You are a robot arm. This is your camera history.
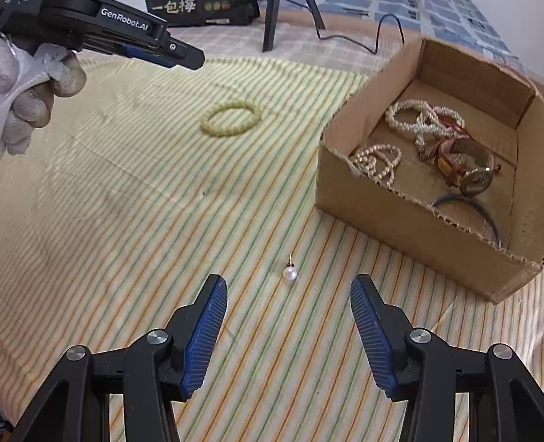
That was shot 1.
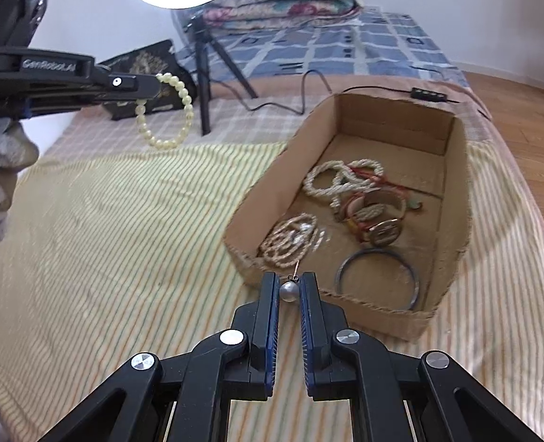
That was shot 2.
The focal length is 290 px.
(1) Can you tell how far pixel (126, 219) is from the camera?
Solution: 0.343 m
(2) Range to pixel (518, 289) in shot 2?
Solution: 0.193 m
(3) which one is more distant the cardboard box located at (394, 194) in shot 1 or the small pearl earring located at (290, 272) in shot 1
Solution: The small pearl earring
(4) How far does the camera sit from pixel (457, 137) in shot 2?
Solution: 0.271 m
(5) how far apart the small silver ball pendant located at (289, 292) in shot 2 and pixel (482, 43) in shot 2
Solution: 1.812 m
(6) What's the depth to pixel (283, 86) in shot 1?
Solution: 0.306 m
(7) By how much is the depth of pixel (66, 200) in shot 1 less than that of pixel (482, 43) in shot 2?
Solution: 0.830 m
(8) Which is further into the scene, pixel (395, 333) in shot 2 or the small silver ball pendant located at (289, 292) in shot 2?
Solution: Pixel (395, 333) in shot 2
